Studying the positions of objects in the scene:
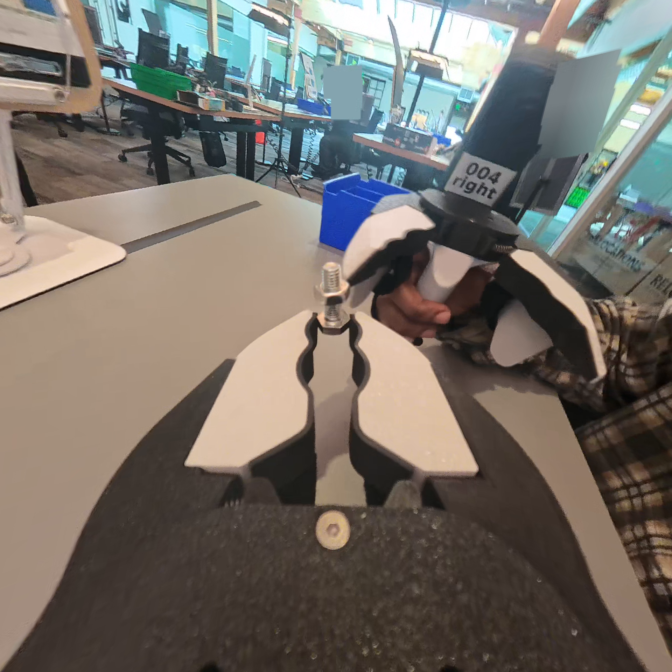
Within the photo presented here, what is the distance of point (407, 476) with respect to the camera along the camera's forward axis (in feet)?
0.210

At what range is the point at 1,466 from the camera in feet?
0.556

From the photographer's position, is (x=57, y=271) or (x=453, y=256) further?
(x=57, y=271)

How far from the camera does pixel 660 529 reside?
0.248 m

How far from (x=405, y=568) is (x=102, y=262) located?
0.429m

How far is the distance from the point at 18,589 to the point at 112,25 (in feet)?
23.002

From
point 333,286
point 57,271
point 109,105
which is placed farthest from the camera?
point 109,105

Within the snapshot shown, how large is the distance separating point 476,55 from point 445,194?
23.173 feet

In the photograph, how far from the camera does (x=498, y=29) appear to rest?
4686mm

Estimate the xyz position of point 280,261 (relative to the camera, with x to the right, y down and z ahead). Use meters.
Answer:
(-0.089, -0.119, 0.451)

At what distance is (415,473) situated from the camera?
6.3 centimetres

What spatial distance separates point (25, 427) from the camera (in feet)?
0.617

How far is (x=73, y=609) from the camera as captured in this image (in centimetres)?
4.3

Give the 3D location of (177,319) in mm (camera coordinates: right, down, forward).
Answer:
(-168, -18, 299)

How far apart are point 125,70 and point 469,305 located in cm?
527.0

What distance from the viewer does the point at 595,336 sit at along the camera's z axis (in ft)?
0.422

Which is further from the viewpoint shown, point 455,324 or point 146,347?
point 455,324
